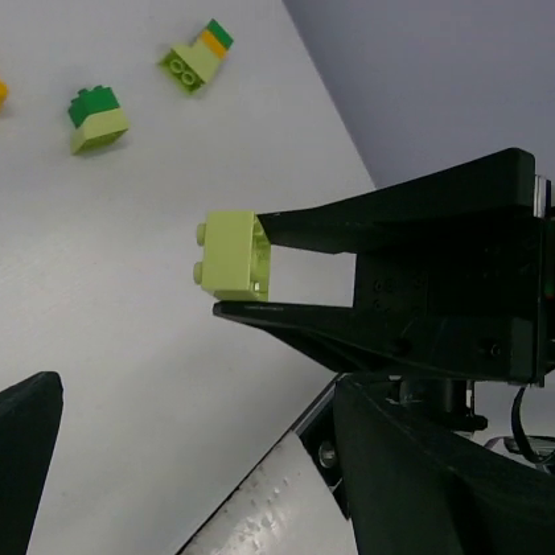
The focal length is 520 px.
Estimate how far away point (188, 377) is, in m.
0.479
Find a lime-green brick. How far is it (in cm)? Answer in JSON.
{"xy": [234, 271], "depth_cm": 20.2}
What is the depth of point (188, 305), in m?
0.493
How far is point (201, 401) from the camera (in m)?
0.483
